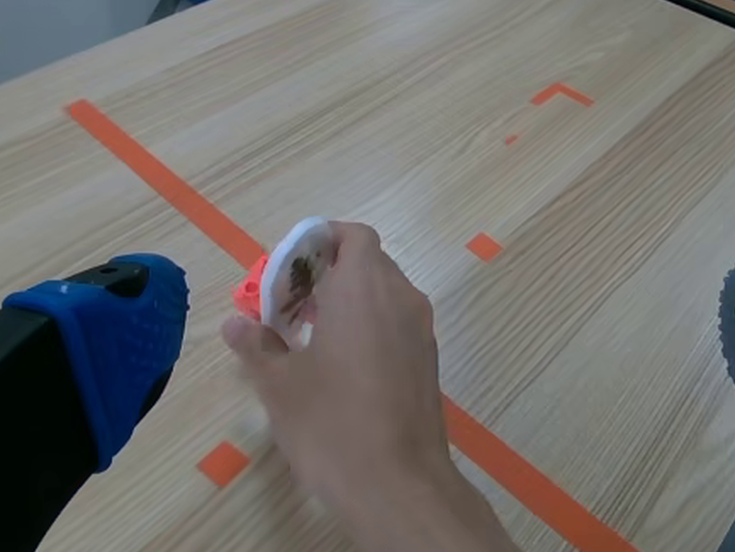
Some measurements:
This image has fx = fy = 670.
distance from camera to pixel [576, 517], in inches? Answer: 13.0 inches
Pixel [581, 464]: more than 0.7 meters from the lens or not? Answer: no
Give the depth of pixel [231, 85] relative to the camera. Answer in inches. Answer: 22.0 inches
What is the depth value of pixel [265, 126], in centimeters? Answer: 52.5 centimeters
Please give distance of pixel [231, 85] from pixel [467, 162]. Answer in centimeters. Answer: 21.0 centimeters
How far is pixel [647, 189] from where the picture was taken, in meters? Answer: 0.491 meters
